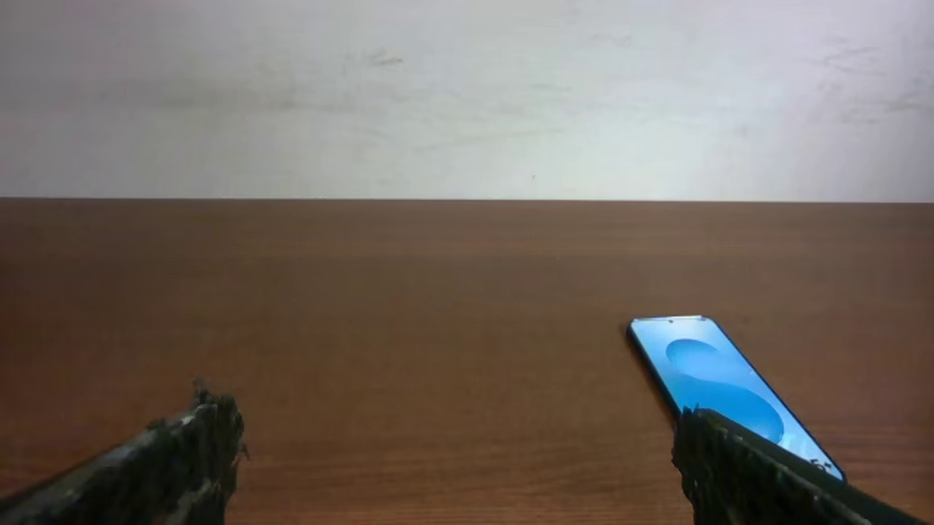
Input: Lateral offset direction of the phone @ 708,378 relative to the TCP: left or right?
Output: right
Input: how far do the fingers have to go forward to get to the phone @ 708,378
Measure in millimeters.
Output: 198 mm
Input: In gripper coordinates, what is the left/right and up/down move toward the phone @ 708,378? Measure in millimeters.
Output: right by 173 mm / down by 151 mm
